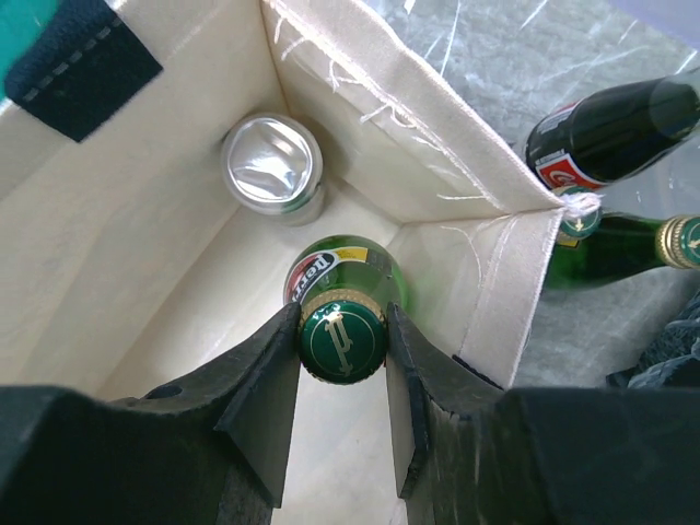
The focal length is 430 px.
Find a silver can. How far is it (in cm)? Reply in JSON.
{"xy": [270, 155], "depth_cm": 23.1}
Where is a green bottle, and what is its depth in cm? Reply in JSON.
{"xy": [628, 245], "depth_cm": 25.2}
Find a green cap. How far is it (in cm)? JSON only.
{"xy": [356, 347], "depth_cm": 10.1}
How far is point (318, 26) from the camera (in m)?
0.146
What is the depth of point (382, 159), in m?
0.228
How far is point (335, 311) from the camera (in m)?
0.128
